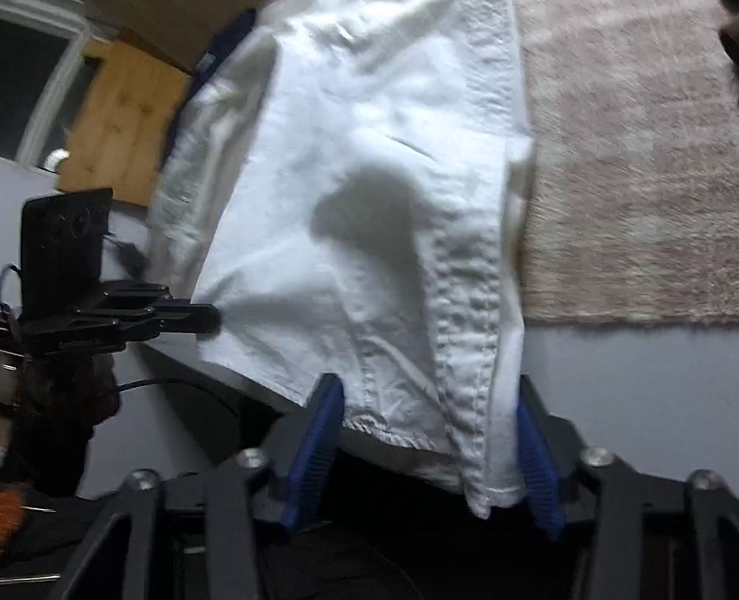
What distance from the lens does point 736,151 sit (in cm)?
9.5

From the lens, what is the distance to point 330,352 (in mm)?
197

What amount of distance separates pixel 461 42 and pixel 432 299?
0.149 meters

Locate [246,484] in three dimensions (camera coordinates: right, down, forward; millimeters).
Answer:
(-28, 40, 77)

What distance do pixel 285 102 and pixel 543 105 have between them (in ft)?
0.746

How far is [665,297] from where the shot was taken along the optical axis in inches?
4.58

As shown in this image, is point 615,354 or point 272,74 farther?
point 272,74

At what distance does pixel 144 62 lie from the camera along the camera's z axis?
73.1 cm

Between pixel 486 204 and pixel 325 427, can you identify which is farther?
pixel 486 204

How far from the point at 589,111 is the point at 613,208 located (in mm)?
51

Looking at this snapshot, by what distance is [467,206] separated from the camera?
139 mm

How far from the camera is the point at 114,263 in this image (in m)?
0.740

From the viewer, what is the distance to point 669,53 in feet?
0.375

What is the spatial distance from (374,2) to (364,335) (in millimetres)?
263

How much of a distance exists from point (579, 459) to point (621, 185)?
116mm

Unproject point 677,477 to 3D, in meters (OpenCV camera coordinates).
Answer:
(0.111, 0.069, 0.102)

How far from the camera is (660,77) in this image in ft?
0.390

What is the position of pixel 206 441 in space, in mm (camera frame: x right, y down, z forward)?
(-419, 354, 888)

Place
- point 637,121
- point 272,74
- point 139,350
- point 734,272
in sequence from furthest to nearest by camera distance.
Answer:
1. point 139,350
2. point 272,74
3. point 637,121
4. point 734,272

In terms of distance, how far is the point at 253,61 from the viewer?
391 millimetres

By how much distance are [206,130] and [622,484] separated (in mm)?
549

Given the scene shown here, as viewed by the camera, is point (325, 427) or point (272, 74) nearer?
point (325, 427)

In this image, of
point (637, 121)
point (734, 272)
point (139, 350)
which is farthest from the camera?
point (139, 350)
